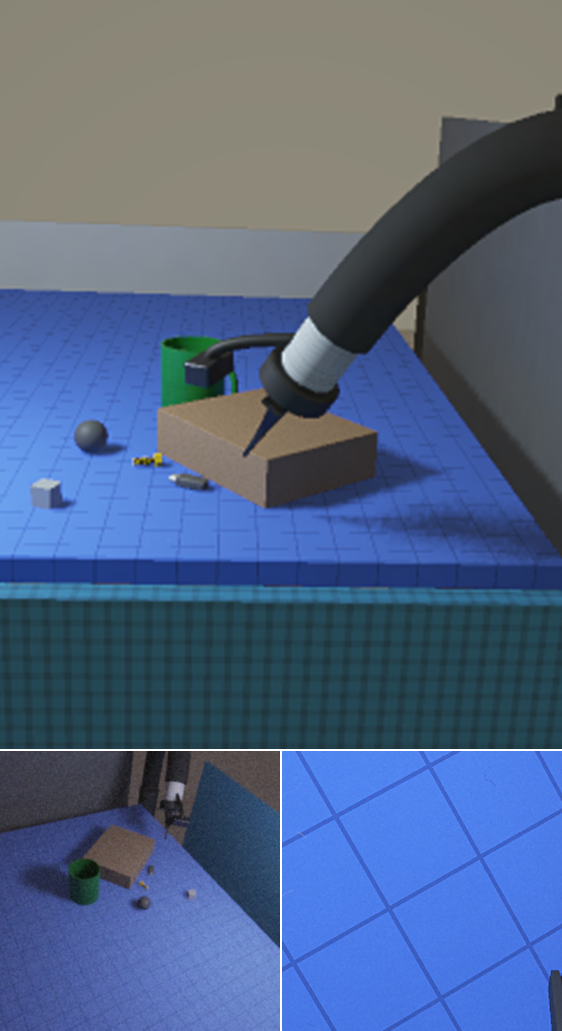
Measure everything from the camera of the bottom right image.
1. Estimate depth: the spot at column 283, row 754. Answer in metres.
0.155
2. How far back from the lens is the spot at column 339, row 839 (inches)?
6.2
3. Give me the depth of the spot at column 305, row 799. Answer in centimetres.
15.7
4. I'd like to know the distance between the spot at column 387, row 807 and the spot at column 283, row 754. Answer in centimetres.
4.3
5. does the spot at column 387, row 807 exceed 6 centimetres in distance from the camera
yep
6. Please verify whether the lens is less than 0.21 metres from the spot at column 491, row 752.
yep
